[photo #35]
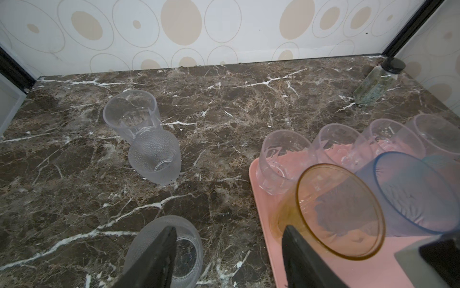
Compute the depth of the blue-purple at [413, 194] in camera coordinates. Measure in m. about 0.197 meters
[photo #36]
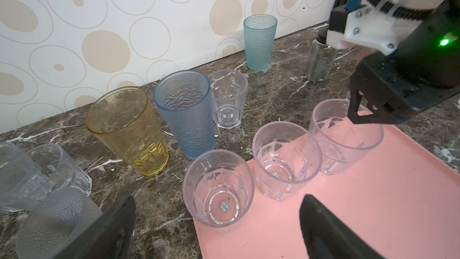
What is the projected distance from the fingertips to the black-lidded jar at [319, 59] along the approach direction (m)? about 0.329 meters
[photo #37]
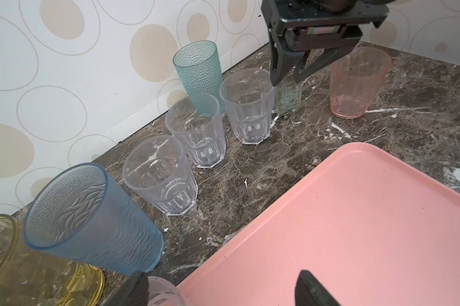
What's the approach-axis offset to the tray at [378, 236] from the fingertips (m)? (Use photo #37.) about 0.115 meters
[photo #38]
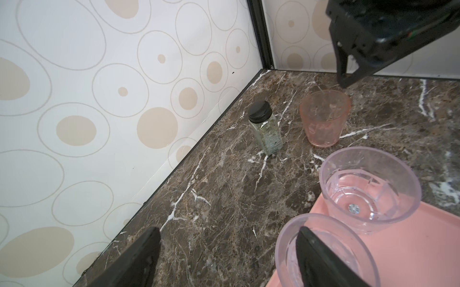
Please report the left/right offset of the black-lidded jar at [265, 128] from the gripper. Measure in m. right 0.071 meters
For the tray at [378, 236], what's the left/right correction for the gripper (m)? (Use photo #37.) right 0.181 meters
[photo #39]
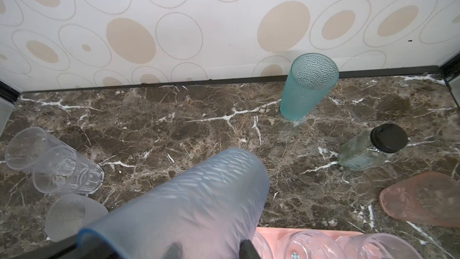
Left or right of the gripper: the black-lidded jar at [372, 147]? right
